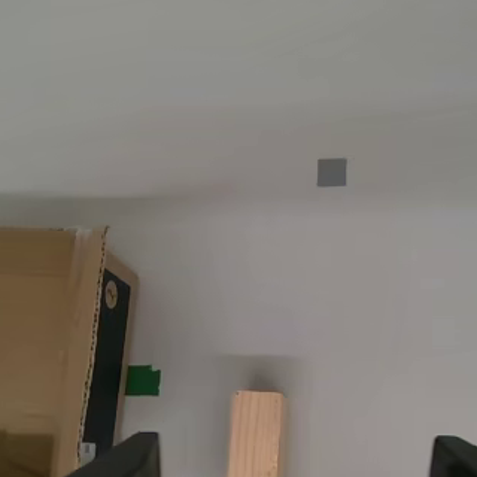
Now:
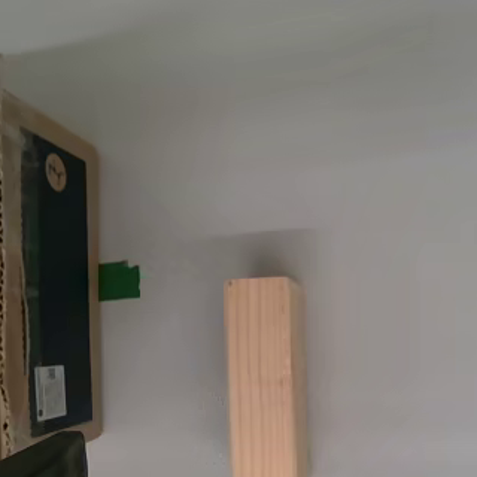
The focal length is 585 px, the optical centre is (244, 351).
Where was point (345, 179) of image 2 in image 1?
[328, 324]
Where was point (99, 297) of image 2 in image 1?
[125, 392]
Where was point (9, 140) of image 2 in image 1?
[92, 274]
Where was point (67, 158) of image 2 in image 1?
[120, 284]
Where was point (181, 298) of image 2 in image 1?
[192, 400]
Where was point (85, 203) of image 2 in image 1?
[127, 318]
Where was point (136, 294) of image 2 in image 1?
[155, 393]
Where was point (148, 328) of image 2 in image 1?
[162, 421]
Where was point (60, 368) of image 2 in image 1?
[93, 446]
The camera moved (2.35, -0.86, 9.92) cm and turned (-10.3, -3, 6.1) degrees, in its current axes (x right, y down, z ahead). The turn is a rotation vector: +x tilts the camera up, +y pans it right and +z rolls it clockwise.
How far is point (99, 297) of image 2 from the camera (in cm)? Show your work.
Same point in image 1: (125, 392)
Lens distortion: small
Corrected for the turn = (125, 392) rotated by (10.3, 3, -6.1) degrees = (156, 298)
Shift in x = 156 - 99 = 57 px
Pixels from centre = 156 - 244 = -88 px
Depth = (focal length × move right - pixels from centre × move ahead) / shift = (585 × 2.35 - (-88) × 9.92) / 57 = (1374.75 - (-872.96)) / 57 = 2247.71 / 57 = 39.4 cm
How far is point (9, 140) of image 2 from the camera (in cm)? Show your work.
Same point in image 1: (92, 274)
Lens distortion: small
Corrected for the turn = (92, 274) rotated by (10.3, 3, -6.1) degrees = (106, 181)
Shift in x = 106 - 9 = 97 px
Pixels from centre = 106 - 244 = -138 px
Depth = (focal length × move right - pixels from centre × move ahead) / shift = (585 × 2.35 - (-138) × 9.92) / 97 = (1374.75 - (-1368.96)) / 97 = 2743.71 / 97 = 28.3 cm
